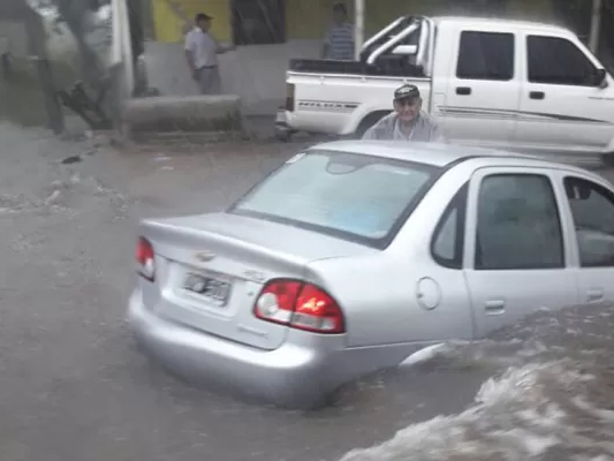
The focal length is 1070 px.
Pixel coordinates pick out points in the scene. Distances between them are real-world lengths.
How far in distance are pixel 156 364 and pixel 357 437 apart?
1.30 meters

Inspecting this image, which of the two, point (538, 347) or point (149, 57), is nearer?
point (538, 347)

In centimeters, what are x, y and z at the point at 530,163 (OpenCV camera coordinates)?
(125, -38, 597)

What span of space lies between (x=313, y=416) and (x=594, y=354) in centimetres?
155

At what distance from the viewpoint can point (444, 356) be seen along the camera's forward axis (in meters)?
5.18

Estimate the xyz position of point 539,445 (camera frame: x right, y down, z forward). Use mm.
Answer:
(937, 865, 4318)

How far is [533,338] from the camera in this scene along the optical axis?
550 cm

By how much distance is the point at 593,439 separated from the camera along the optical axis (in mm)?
4350

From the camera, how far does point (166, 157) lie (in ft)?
45.7

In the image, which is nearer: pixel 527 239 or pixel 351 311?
pixel 351 311

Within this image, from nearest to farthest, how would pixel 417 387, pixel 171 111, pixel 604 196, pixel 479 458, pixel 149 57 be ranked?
1. pixel 479 458
2. pixel 417 387
3. pixel 604 196
4. pixel 171 111
5. pixel 149 57

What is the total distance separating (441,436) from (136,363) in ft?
7.79

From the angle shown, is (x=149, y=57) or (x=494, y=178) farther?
(x=149, y=57)

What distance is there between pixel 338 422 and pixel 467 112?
848cm

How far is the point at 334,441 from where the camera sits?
485 cm

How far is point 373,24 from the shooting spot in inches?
772

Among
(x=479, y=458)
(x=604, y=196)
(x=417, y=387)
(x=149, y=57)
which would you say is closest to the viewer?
(x=479, y=458)

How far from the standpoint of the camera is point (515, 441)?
4.36 m

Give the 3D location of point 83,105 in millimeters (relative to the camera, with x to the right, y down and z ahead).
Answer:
(-3355, -1877, 16088)

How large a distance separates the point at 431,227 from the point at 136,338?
65.7 inches

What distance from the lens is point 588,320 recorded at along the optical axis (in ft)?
19.1

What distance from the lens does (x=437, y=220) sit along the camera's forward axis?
5337 millimetres

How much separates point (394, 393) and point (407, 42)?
8.76 m
